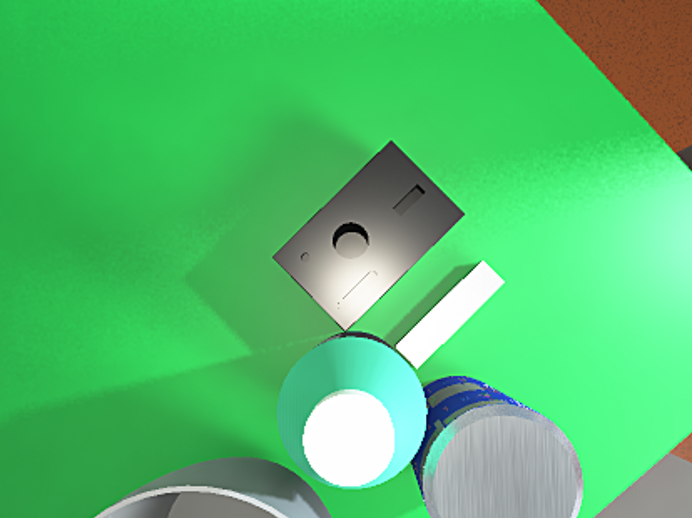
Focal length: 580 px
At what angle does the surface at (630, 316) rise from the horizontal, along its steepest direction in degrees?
0
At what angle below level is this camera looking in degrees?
84
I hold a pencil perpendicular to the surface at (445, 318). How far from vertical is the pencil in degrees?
0
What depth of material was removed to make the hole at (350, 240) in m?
0.037
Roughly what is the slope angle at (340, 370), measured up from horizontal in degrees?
62
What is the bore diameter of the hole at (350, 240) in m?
0.020
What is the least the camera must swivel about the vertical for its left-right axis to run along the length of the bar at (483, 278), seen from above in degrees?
45
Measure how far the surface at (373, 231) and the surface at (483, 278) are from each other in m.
0.077
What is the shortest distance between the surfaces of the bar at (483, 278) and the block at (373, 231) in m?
0.027
